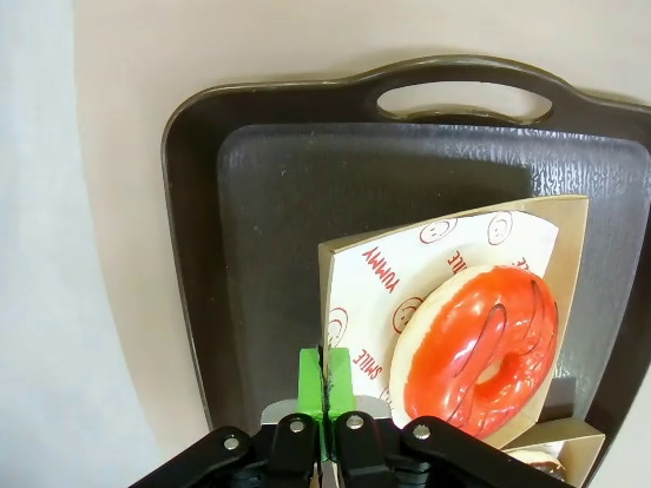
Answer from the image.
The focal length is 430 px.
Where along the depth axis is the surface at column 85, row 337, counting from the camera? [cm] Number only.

27.1

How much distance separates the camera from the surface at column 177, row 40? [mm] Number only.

194

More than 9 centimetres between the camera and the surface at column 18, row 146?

Yes

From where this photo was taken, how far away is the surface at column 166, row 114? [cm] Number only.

20.9

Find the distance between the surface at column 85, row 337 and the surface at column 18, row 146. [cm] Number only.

14.2

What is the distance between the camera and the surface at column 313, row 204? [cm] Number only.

21.8

